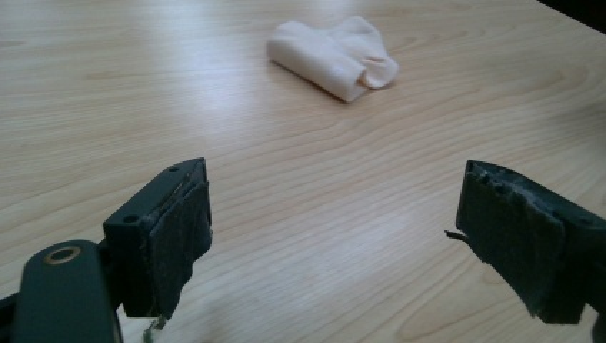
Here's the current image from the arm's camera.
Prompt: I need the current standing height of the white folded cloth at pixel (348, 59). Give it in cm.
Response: 2.6 centimeters.

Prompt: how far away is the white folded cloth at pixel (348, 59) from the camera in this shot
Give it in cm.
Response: 22.8 centimeters.

